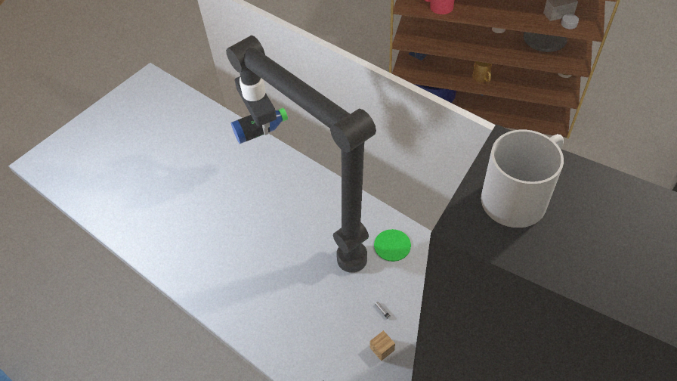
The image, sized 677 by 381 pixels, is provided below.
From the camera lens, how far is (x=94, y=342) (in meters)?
2.162

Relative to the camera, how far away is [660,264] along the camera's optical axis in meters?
0.731

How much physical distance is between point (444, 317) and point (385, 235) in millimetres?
615

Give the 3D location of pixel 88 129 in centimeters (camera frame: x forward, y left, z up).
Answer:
(177.9, 70.9, 17.2)

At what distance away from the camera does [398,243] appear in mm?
1502

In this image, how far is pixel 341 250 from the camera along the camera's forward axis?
1461 mm

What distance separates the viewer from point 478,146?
1.577m

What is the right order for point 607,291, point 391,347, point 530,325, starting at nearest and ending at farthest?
1. point 607,291
2. point 530,325
3. point 391,347

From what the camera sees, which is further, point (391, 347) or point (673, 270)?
point (391, 347)

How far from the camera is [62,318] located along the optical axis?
2223mm

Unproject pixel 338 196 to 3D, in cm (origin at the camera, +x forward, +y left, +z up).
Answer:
(159.7, 0.1, -1.6)

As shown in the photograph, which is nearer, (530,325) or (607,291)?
(607,291)

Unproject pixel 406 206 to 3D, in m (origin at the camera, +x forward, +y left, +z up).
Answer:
(1.999, -0.217, -0.052)

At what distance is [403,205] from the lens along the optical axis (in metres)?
2.008

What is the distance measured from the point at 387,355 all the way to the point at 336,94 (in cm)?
81.1

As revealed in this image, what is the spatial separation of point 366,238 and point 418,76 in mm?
1388

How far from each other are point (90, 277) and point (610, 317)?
2035 millimetres

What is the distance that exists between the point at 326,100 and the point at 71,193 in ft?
2.841

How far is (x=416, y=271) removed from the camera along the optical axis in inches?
57.40

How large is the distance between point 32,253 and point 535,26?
205.8 cm

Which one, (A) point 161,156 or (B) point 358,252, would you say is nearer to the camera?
(B) point 358,252

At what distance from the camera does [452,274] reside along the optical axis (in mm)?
809

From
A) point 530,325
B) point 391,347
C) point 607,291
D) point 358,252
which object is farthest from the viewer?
point 358,252
